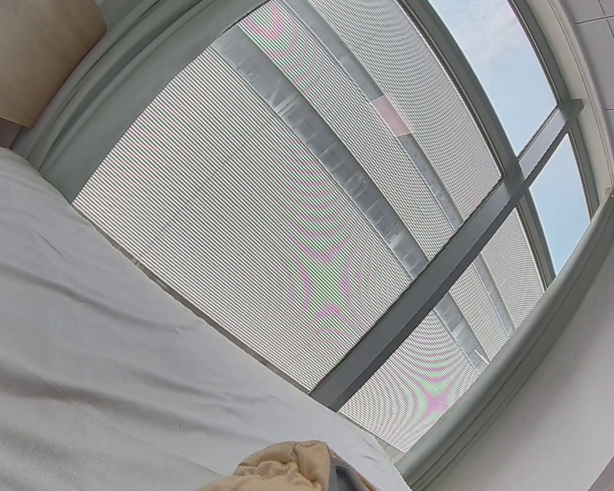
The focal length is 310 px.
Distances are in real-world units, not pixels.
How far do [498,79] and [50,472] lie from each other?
2234 millimetres

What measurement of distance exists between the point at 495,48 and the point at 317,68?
116.0 centimetres

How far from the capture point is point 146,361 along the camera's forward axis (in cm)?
51.4

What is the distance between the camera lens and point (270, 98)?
1.144 meters

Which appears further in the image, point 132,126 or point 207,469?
point 132,126

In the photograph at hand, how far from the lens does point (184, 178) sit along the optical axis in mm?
1070

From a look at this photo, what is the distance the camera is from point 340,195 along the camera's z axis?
1.305m

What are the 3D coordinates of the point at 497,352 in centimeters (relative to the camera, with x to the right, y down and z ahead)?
(125.2, 65.6, 173.0)

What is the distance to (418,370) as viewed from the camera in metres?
1.501

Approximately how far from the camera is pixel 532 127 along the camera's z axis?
169.1 centimetres

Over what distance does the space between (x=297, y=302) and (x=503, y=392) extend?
4.822 feet

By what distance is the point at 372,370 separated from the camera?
1.347m

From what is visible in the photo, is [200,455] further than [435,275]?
No

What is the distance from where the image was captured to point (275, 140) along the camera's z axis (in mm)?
1174

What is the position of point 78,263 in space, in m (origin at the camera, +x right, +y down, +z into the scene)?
(-0.515, 0.022, 0.602)

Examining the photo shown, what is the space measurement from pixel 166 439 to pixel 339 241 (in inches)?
42.17

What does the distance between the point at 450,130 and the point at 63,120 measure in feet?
5.292

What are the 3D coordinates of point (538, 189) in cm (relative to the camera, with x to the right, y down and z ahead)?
(147.4, -41.0, 171.4)

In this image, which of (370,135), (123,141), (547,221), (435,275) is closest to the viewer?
(123,141)

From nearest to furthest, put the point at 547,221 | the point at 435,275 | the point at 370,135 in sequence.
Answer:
the point at 370,135 < the point at 435,275 < the point at 547,221

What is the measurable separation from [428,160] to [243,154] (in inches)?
34.60

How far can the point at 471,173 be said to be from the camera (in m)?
1.561
